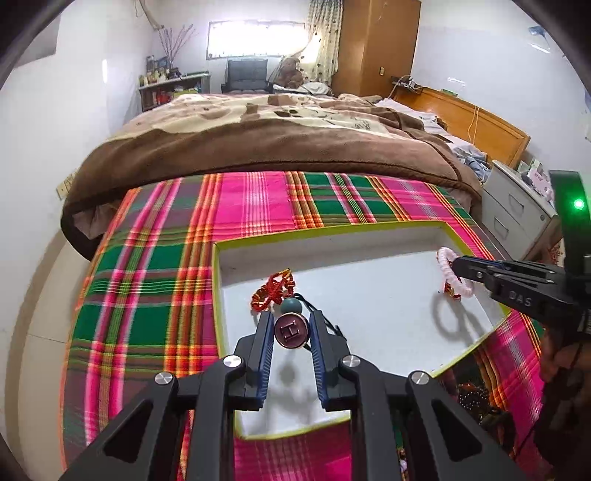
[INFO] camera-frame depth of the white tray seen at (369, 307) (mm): 190
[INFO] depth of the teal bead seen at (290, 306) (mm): 132
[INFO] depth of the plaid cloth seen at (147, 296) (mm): 175
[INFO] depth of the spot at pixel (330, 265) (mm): 219
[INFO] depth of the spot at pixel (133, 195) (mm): 284
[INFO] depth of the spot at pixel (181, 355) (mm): 145
